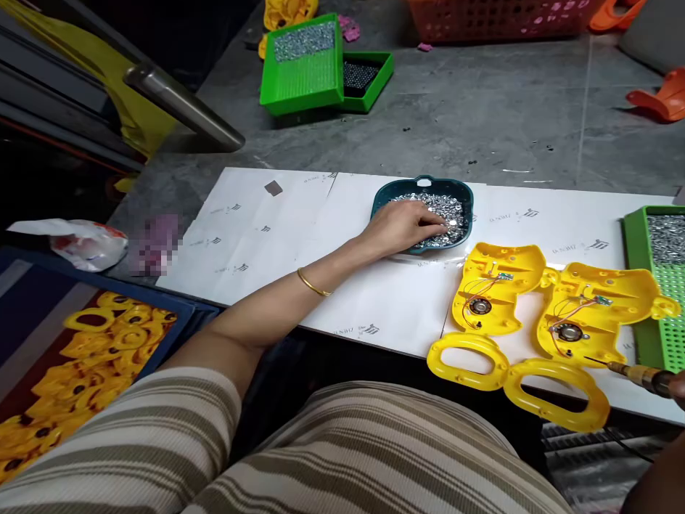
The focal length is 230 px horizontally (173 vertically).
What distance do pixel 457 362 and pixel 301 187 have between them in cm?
43.5

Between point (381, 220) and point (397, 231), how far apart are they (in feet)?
0.09

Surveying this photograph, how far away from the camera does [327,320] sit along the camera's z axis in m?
0.35

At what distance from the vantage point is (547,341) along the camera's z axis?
8.56 inches

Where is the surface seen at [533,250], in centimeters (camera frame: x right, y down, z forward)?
(22.0, -0.9, 23.2)

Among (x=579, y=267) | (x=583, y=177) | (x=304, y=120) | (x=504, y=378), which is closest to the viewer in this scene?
(x=579, y=267)

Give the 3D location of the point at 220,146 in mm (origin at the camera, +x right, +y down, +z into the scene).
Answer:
(-238, -296, 536)

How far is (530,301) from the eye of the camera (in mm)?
251

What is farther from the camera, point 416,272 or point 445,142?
point 445,142

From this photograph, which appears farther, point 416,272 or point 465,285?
point 416,272

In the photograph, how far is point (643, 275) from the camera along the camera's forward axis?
0.18m

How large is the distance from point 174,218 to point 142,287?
7.00 inches

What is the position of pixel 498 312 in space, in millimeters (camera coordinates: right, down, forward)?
(189, 91, 254)

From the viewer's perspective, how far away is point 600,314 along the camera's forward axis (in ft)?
0.68

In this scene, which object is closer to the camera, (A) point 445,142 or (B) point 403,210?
(B) point 403,210

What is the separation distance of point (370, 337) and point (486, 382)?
0.15 metres

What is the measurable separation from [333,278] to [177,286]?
347 millimetres

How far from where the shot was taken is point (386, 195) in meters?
0.33

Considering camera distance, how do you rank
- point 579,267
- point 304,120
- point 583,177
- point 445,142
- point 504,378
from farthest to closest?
point 304,120
point 445,142
point 583,177
point 504,378
point 579,267

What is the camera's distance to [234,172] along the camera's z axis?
1.697 feet

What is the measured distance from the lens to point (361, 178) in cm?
40.2

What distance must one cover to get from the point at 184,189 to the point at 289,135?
0.26 m

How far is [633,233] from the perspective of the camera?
21.2 cm
